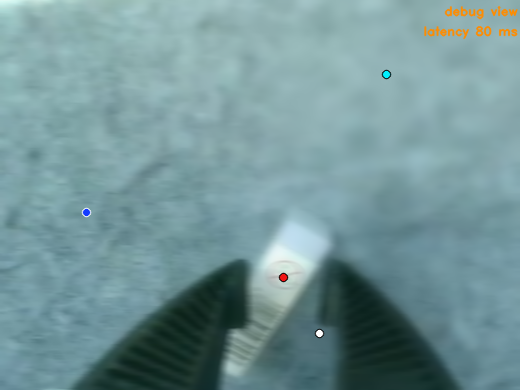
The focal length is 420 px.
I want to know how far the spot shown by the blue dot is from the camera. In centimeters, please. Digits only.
15
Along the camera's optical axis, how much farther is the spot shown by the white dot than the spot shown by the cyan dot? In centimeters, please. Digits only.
3
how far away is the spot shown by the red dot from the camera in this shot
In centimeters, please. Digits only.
13
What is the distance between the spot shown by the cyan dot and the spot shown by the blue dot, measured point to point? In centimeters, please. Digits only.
11
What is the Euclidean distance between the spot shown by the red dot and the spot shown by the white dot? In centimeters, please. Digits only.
4
